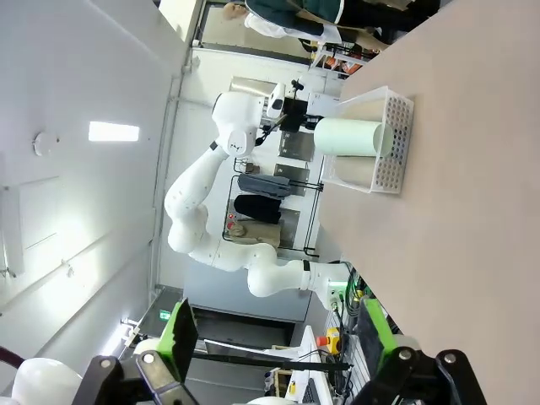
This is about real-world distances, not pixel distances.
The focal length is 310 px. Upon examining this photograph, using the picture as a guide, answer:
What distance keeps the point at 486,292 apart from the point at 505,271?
39 millimetres

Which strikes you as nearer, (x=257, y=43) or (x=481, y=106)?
(x=481, y=106)

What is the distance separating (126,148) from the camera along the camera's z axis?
9.066 feet

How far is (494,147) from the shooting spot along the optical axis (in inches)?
12.38

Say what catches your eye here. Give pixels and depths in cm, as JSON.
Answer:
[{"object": "basket", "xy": [393, 152], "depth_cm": 55.1}, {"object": "mint cup", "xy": [349, 136], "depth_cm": 56.8}]

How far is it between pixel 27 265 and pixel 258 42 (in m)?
3.89

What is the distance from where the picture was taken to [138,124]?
289.0 cm

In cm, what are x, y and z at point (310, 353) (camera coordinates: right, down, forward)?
(16.6, 59.0, 121.4)

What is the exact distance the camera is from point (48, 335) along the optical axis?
169.9 cm

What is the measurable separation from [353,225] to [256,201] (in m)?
3.35

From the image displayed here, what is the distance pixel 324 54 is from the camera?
107.80 inches

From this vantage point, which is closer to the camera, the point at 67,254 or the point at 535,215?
the point at 535,215

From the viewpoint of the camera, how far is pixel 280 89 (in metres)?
0.70

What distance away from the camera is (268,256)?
3.665 ft

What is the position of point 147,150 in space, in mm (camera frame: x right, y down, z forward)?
(-1434, -741, 3317)

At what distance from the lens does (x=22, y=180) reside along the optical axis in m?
1.34

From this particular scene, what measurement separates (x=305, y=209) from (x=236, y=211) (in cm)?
95.7

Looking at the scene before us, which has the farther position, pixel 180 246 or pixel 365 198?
pixel 180 246
